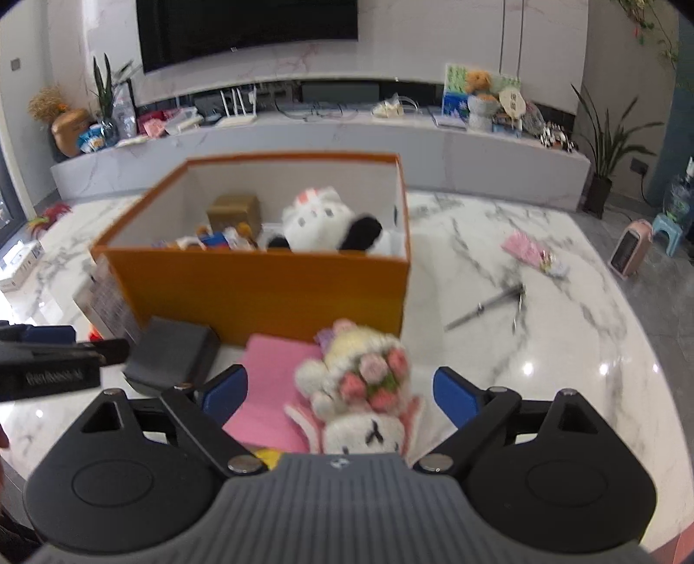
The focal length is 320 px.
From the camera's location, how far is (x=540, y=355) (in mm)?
285

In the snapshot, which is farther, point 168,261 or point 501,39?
point 501,39

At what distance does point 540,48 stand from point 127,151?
227.7cm

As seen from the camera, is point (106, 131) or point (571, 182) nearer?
point (571, 182)

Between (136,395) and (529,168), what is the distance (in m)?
1.620

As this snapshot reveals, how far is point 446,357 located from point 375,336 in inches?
4.36

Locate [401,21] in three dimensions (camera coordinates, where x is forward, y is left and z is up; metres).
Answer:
(1.094, -0.274, 1.252)

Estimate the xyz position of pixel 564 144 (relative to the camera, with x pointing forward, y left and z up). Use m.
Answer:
(1.176, -1.076, 0.715)

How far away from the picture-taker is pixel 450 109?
135.4cm

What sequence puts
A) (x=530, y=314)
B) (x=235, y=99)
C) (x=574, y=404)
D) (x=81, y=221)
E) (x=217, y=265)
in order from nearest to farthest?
(x=574, y=404) → (x=217, y=265) → (x=530, y=314) → (x=81, y=221) → (x=235, y=99)

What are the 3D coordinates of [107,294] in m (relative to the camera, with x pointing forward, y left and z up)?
(0.240, 0.213, -0.001)

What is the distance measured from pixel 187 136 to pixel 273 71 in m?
0.547

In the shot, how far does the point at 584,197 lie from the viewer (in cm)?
133.3

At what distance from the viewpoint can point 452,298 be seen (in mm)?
347

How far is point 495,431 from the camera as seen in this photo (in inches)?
2.72

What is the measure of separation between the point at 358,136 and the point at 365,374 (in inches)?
52.89

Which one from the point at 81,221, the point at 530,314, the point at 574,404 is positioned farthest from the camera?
the point at 81,221

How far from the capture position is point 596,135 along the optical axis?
3.709ft

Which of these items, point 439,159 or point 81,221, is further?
point 439,159

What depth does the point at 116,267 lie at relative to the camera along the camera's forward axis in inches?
9.74

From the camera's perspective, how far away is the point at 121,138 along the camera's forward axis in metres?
1.515

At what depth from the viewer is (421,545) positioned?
0.035 metres

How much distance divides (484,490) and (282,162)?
40.1cm
